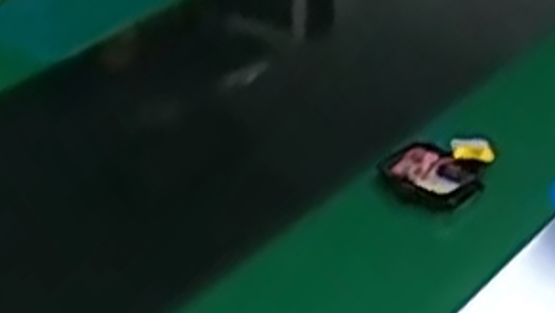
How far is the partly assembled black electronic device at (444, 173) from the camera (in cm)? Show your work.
Endpoints: (379, 168), (494, 160)
Actual span: about 5.8 cm
Span in pixels = sqrt((494 - 379)^2 + (168 - 160)^2) = 115 px
Focal length: about 1210 px
Depth = focal length * actual span / span in pixels = 1210 * 5.8 / 115 = 61.0 cm
